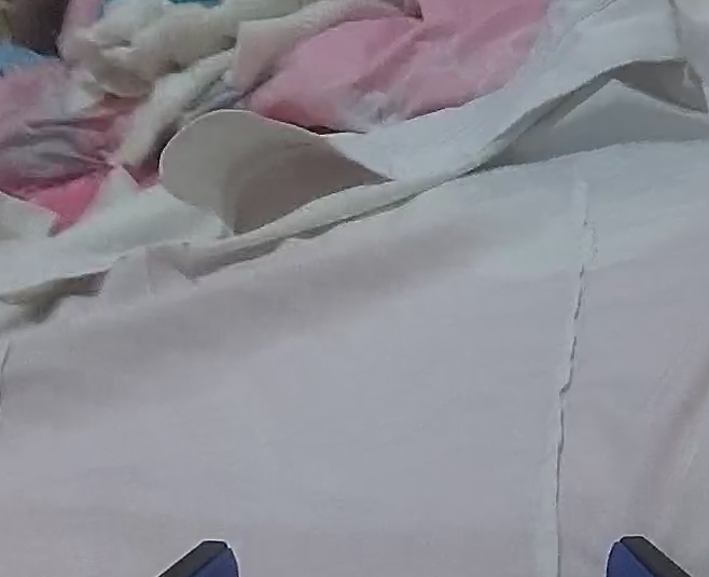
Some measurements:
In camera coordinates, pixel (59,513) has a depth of 0.236 meters.
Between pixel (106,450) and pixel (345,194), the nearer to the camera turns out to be pixel (106,450).
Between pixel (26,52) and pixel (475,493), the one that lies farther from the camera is pixel (26,52).
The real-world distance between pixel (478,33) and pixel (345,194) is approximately 0.174 meters.
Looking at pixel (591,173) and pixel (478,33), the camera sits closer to pixel (591,173).
